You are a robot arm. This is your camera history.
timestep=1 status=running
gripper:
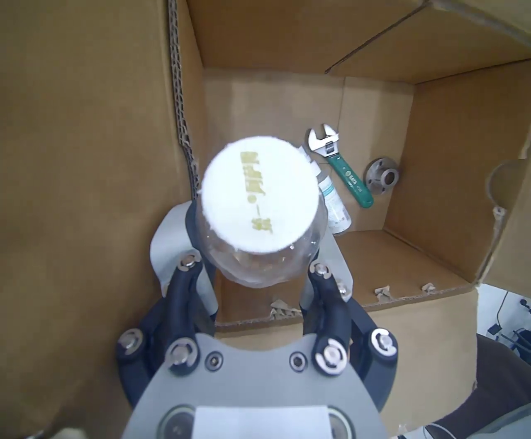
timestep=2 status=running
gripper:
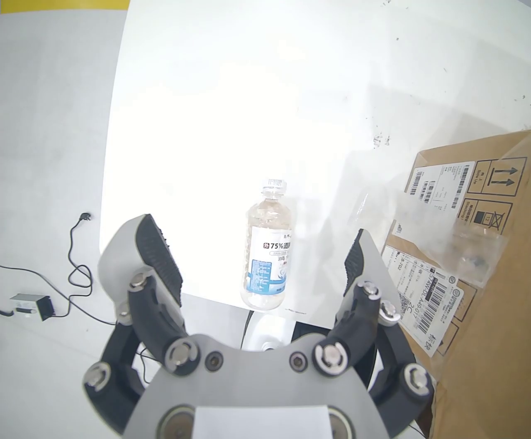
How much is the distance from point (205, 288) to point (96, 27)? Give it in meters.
~1.362 m
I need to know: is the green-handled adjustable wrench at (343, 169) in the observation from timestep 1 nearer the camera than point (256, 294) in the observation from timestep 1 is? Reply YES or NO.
NO
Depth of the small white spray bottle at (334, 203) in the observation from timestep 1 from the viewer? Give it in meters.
Approximately 0.280 m.
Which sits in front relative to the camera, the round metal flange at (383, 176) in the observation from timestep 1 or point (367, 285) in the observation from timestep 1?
Pretty sure it's point (367, 285) in the observation from timestep 1.
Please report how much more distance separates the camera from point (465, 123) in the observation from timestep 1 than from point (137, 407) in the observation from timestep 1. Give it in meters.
0.161 m.
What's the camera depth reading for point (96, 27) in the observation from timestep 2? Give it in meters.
Looks like 0.847 m.
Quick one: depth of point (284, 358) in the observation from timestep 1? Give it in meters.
I'd estimate 0.061 m.
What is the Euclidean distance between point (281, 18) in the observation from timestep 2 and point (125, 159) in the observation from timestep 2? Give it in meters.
About 0.315 m apart.
